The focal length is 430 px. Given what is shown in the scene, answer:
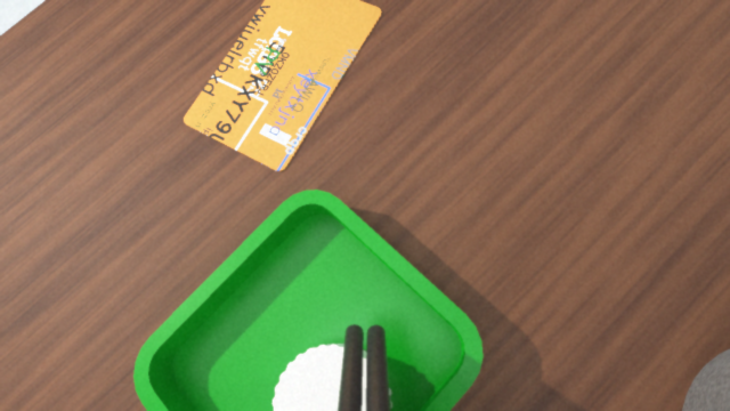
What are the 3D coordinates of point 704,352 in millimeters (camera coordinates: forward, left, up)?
(136, -107, -46)

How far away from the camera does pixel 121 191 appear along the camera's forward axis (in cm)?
18.2

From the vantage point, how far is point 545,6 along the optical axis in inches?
7.08

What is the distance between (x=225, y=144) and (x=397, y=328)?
0.337 ft

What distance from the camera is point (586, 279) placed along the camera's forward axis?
0.483ft

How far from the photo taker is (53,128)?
197 millimetres

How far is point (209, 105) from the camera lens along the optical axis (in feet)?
0.616

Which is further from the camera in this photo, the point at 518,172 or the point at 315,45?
the point at 315,45

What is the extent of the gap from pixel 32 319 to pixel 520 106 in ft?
0.690

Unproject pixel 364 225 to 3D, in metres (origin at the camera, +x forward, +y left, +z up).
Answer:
(0.146, 0.000, -0.007)

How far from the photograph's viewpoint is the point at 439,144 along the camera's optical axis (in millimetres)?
169

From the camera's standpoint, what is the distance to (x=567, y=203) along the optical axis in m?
0.155

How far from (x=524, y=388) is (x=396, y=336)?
0.044m

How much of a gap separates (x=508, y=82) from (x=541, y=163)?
36 mm

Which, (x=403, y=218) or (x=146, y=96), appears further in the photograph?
(x=146, y=96)

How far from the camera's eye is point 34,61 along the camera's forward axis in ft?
0.689

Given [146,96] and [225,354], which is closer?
[225,354]

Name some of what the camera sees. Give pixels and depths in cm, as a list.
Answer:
- tray (305, 308): 15.4 cm
- cap (314, 381): 13.3 cm
- card (281, 75): 18.7 cm
